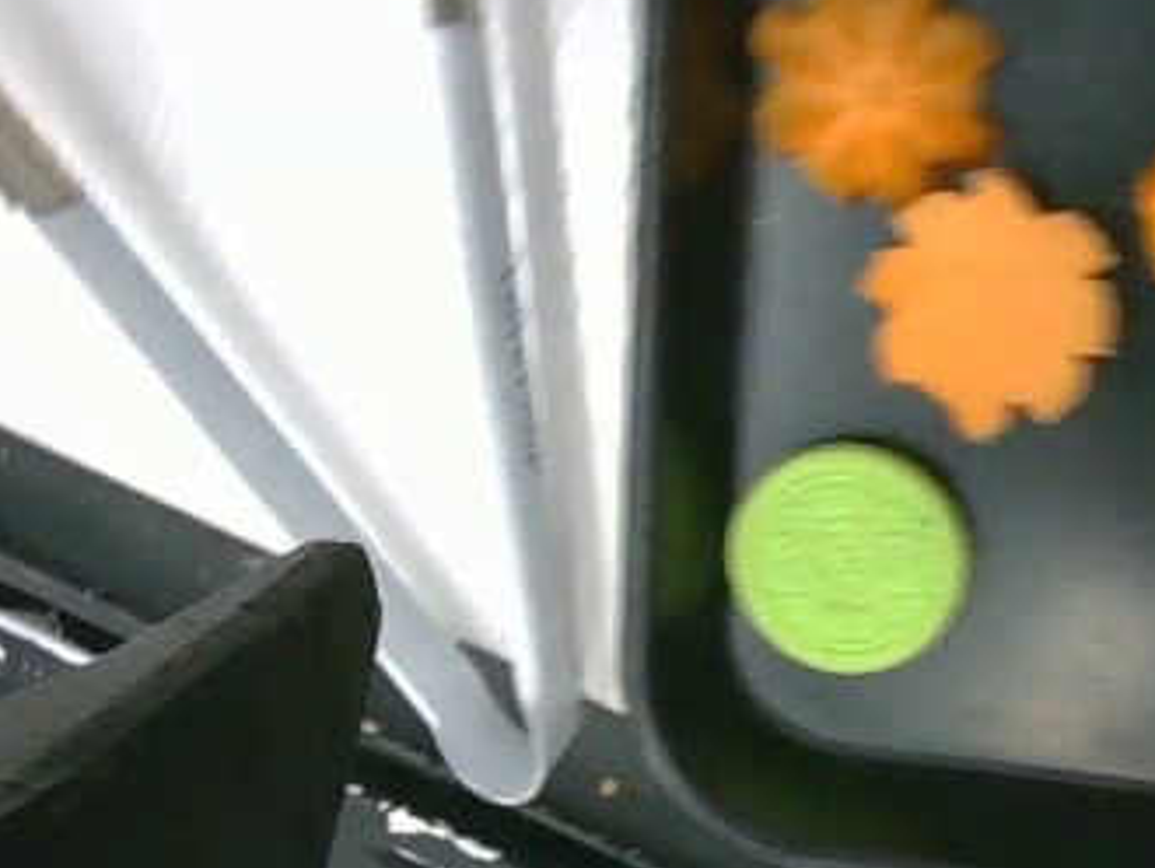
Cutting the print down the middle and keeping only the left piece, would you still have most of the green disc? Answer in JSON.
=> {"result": "no"}
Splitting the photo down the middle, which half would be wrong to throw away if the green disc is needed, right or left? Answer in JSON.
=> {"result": "right"}
